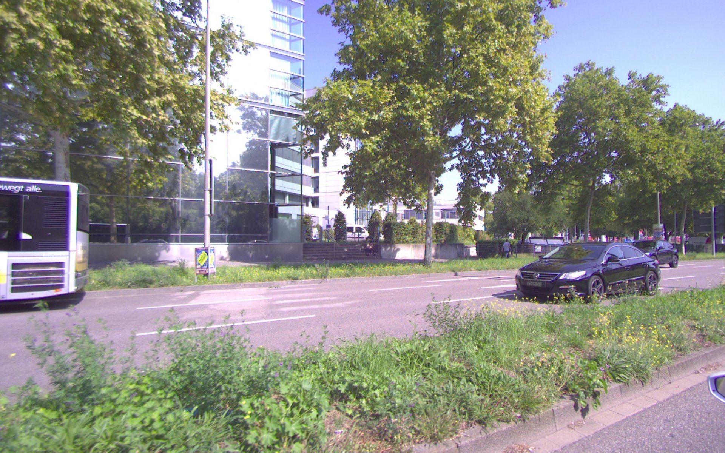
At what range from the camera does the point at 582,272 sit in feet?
28.9

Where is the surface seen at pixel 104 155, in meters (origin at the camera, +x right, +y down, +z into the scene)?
(-16.54, -4.49, 23.61)

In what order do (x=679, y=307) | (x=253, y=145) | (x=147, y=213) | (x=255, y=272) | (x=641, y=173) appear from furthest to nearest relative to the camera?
1. (x=253, y=145)
2. (x=641, y=173)
3. (x=147, y=213)
4. (x=255, y=272)
5. (x=679, y=307)

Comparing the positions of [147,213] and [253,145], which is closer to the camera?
[147,213]

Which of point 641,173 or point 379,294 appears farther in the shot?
point 641,173

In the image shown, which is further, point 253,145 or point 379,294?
point 253,145

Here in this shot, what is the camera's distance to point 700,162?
31285 mm

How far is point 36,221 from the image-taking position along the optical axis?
7.83 metres

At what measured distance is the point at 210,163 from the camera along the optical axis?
506 inches

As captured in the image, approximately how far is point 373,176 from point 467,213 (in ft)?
19.2

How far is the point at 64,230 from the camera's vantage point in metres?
8.00

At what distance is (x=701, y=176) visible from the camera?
105 ft

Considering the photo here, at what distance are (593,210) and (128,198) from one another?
31.0 meters

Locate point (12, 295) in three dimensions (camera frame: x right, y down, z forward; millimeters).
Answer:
(-7139, 1296, 7514)

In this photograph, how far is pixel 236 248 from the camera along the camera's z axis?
22.9 meters

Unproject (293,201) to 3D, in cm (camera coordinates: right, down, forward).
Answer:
(-481, -179, 2478)

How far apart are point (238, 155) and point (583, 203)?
86.5ft

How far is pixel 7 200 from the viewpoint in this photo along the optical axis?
29.8ft

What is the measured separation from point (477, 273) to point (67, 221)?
13.8 m

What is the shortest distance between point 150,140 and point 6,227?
6516 millimetres

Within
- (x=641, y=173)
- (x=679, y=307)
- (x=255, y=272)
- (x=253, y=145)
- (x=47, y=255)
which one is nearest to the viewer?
(x=679, y=307)

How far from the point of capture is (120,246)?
1983 cm

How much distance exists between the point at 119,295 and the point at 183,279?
6.98 ft
